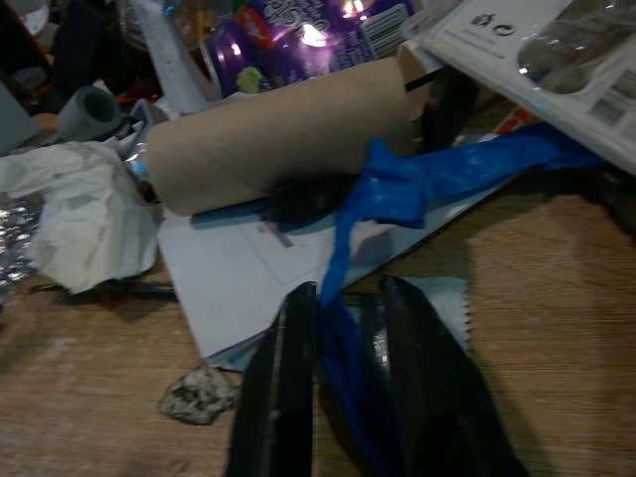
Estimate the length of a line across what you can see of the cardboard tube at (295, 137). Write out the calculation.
Physical span: about 3.0 cm
Opposite edges: (281, 87), (306, 173)
Span in pixels = sqrt((306 - 281)^2 + (173 - 87)^2) = 90 px
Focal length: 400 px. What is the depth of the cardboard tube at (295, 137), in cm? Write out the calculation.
Distance from the camera = focal length * physical span / span in pixels = 400 * 3.0 / 90 = 13.3 cm
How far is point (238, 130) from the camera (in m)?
0.132
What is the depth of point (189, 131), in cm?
13.5
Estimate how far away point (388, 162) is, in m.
0.123
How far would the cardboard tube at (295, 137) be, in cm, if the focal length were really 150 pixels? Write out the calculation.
Distance from the camera = focal length * physical span / span in pixels = 150 * 3.0 / 90 = 5.0 cm
